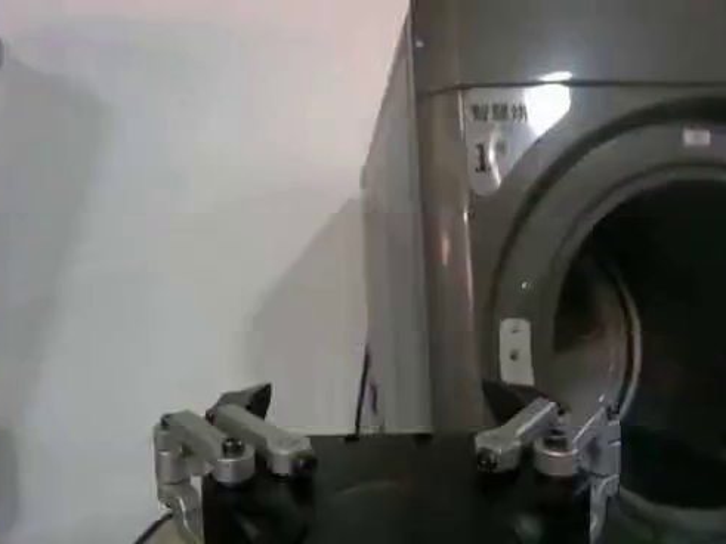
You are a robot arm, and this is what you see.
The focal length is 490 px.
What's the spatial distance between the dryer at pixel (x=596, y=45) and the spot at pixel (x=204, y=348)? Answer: Roughly 1079mm
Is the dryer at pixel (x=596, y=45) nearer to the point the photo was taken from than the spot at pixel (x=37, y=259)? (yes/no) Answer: Yes
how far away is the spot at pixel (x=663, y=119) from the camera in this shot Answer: Roughly 572mm
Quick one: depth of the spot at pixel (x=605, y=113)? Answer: Roughly 565mm
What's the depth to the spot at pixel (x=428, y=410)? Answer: Roughly 557mm
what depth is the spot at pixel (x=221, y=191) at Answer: Roughly 1346mm
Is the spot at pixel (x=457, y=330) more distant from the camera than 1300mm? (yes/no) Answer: No
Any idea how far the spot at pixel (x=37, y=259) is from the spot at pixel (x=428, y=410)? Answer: Roughly 1188mm
